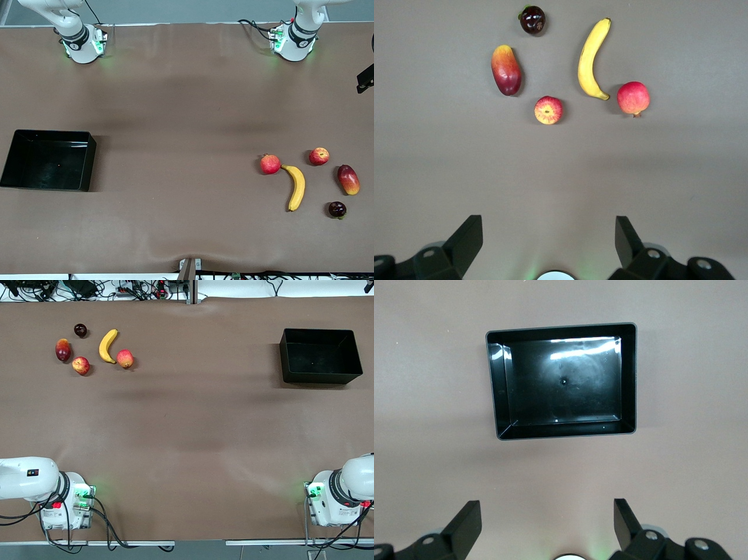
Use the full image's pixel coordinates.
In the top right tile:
Give the depth of the banana seen at (588, 59) relative to the camera. Answer: Approximately 54.3 centimetres.
How much distance lies between the apple seen at (549, 110) and the dark round fruit seen at (533, 19), point to point? Answer: Approximately 21.2 centimetres.
Straight-line distance, the red-and-yellow mango seen at (506, 70) to the red pomegranate seen at (632, 97)? Answer: Approximately 30.3 centimetres.
